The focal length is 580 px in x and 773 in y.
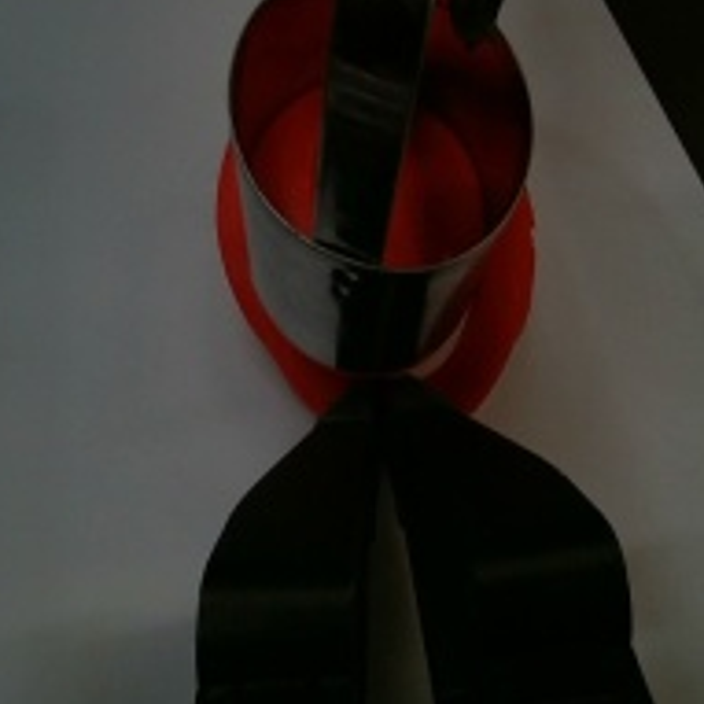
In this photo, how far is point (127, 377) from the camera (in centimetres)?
15.3

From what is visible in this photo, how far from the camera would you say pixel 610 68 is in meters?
0.213

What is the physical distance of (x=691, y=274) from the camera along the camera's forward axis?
0.181 m

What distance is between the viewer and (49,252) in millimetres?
164

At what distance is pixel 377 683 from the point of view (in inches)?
5.18

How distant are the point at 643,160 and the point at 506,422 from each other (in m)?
0.097

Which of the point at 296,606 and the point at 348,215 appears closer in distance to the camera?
the point at 296,606

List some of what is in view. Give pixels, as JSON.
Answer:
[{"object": "round metal cutter", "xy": [407, 281]}]

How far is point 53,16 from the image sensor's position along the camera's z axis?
19.8 centimetres

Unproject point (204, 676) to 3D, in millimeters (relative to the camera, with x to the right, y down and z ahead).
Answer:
(-18, 30, 72)

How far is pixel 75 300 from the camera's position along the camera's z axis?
0.523 ft

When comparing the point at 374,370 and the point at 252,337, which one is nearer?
the point at 374,370

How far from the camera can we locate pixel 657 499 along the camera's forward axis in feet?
0.500

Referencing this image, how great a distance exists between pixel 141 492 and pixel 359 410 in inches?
2.30

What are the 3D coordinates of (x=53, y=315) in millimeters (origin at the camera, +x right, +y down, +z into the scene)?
(-81, -8, 157)

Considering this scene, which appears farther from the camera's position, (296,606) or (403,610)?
(403,610)

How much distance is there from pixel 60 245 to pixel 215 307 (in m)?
0.048
